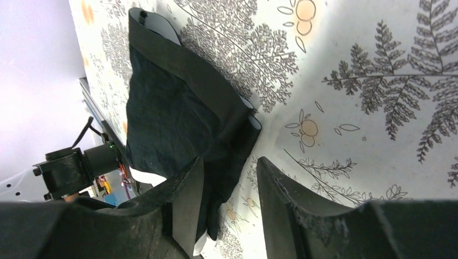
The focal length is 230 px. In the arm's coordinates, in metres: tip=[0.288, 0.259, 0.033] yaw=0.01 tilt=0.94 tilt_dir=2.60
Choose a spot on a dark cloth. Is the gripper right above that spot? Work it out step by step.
Dark cloth: at (188, 113)
Spot straight below the gripper: (255, 149)
Error right in the image ≈ -0.078 m
Error up in the image ≈ 0.008 m
Image right, in the arm's axes = (cos(yaw), sin(yaw)) = (cos(0.01), sin(0.01)) = (1.000, 0.010)
Image up, in the arm's axes = (-sin(yaw), cos(yaw)) = (-0.010, 1.000)
Move = error right × image right + error up × image up = -0.078 × (1.000, 0.010) + 0.008 × (-0.010, 1.000) = (-0.078, 0.007) m
New position = tip + move = (0.288, 0.259) + (-0.078, 0.007) = (0.210, 0.266) m
Length of the move = √((-0.078)² + 0.007²) = 0.078 m
Lined up (within 0.02 m)? 0.078 ≥ 0.02, so no
